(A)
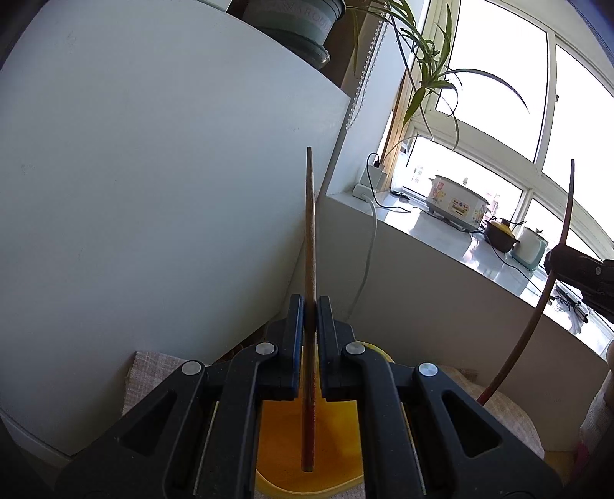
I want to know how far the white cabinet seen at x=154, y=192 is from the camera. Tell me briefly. Around 16.5 cm.
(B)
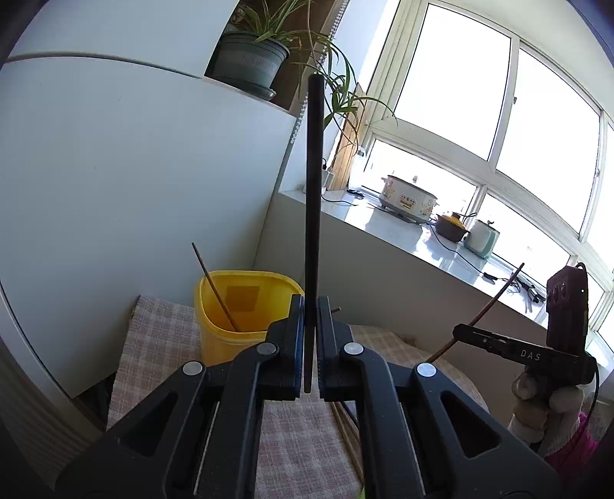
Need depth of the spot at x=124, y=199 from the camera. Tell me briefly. About 24.2 cm.
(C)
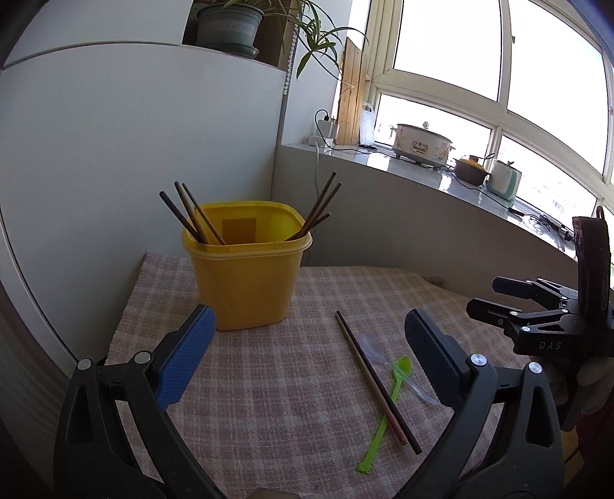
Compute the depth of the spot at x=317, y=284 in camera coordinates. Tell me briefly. About 40.9 cm from the camera.
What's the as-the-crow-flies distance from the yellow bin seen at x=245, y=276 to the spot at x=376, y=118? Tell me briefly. 121.1 cm
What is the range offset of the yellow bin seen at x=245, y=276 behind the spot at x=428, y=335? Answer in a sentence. It's 15.9 cm farther away.
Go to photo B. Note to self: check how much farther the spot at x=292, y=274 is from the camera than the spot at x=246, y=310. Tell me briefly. Around 30.0 cm, I think.
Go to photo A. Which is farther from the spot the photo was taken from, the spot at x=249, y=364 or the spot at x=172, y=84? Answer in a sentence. The farther one is the spot at x=172, y=84.
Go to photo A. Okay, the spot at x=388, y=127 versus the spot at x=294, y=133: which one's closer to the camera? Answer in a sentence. The spot at x=294, y=133 sits closer.
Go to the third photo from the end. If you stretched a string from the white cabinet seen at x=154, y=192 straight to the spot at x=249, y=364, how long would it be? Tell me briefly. Roughly 16.7 cm in a straight line.
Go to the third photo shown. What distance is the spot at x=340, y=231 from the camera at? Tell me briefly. Maybe 59.1 cm.
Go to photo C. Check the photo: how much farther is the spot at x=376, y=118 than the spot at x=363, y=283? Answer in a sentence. It's 68.7 cm farther away.
